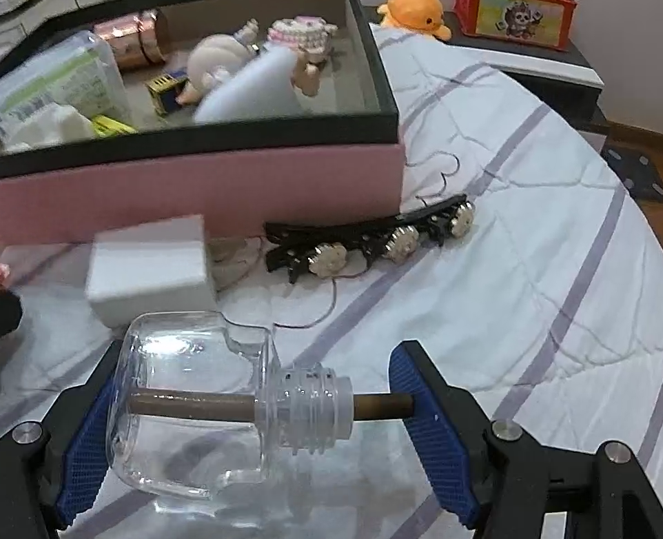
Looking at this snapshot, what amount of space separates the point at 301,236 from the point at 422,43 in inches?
8.64

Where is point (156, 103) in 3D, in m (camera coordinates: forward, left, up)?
(0.237, 0.109, 0.105)

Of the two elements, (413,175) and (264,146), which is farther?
(413,175)

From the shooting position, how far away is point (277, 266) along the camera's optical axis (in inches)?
6.77

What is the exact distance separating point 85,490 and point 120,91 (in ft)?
0.842

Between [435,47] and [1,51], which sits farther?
[1,51]

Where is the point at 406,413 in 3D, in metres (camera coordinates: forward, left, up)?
(0.101, -0.019, -0.036)

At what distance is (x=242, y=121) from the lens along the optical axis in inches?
5.56

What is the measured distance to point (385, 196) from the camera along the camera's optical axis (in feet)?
0.554

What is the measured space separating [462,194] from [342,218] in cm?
5.6

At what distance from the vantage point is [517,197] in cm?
19.3

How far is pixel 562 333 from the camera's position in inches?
5.92

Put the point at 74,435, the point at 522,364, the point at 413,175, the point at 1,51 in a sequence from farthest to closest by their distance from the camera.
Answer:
the point at 1,51, the point at 413,175, the point at 522,364, the point at 74,435

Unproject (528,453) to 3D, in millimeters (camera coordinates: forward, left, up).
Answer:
(72, -40, -36)

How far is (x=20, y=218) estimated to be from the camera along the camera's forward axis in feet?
0.553

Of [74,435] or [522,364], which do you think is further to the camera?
[522,364]

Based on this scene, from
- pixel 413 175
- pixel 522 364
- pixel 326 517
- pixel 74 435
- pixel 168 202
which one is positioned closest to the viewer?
pixel 74 435

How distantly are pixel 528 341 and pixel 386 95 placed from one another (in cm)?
10.8

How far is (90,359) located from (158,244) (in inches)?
2.19

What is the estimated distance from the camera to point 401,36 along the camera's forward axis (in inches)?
11.90

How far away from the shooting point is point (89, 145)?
142mm

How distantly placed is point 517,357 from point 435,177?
0.097m

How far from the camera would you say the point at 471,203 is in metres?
0.181
